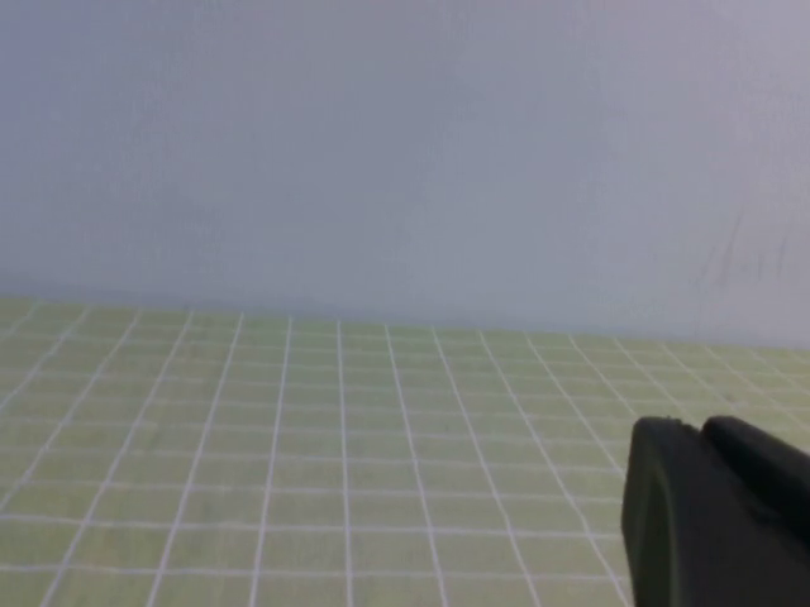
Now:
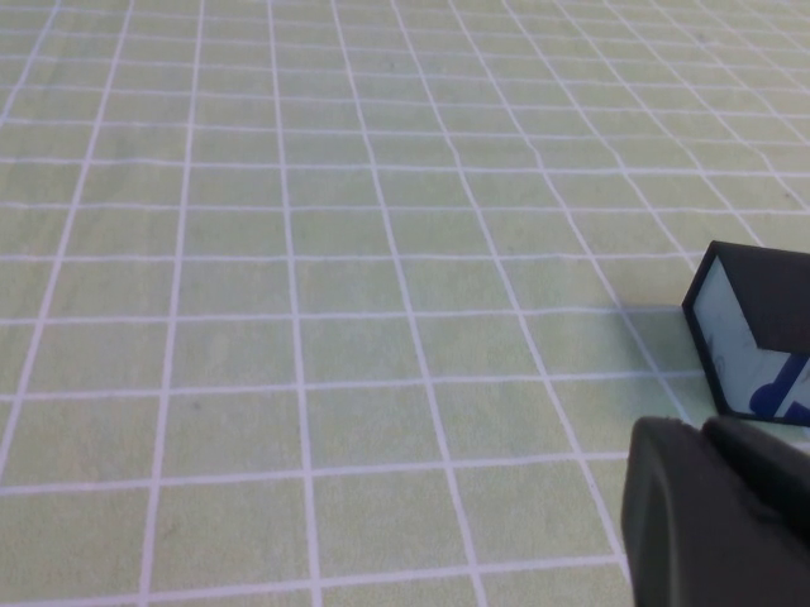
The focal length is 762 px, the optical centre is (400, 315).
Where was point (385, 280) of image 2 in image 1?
out of view
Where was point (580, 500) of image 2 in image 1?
out of view
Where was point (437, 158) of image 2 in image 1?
[489, 522]
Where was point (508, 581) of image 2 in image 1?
out of view
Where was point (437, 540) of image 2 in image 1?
out of view
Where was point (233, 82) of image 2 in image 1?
[307, 445]
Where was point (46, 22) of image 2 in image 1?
[151, 390]
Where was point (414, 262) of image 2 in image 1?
out of view
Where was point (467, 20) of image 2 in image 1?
[513, 384]
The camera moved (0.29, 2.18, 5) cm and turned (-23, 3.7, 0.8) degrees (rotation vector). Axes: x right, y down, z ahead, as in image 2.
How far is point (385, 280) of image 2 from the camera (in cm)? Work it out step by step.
Match in image 1: out of view, so can't triangulate
Estimated depth ≈ 34.4 cm
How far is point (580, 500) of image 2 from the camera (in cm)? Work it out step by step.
Match in image 1: out of view, so can't triangulate
Estimated depth ≈ 26.1 cm
